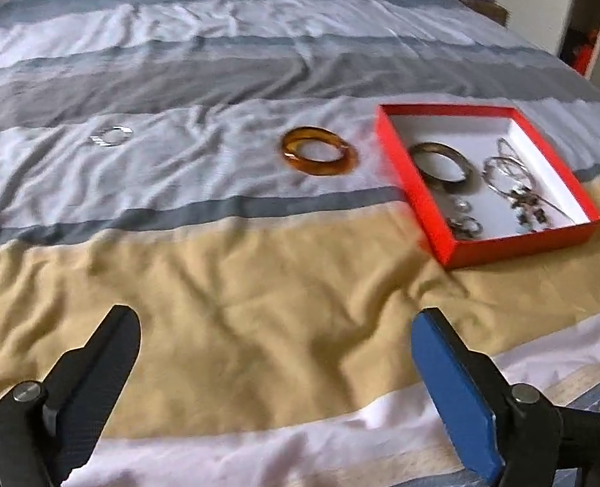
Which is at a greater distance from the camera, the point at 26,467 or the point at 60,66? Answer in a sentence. Measured from the camera, the farther of the point at 26,467 and the point at 60,66 is the point at 60,66.
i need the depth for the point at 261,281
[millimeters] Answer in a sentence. Measured from the camera, the point at 261,281 is 290 mm away.
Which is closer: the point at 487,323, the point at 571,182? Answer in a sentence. From the camera's viewpoint, the closer of the point at 487,323 and the point at 571,182 is the point at 487,323.
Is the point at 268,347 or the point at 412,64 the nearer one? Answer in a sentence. Checking the point at 268,347 against the point at 412,64, the one with less depth is the point at 268,347.
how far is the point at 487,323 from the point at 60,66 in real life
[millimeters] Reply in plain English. Straight-line distance, the point at 60,66 to the point at 487,323: 699 mm.
